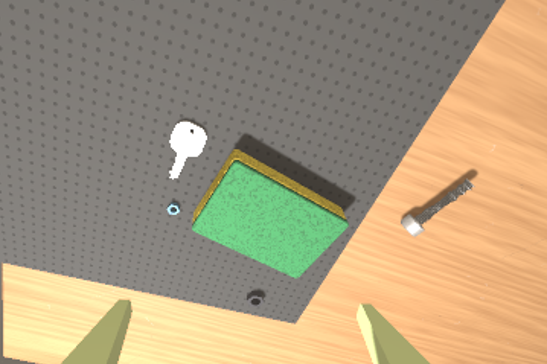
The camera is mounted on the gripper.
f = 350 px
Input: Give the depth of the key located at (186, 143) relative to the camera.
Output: 27 cm
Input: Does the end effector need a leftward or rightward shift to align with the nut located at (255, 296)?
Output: right
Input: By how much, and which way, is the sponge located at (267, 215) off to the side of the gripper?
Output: 3 cm right
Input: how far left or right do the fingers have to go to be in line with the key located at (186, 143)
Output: 4 cm left
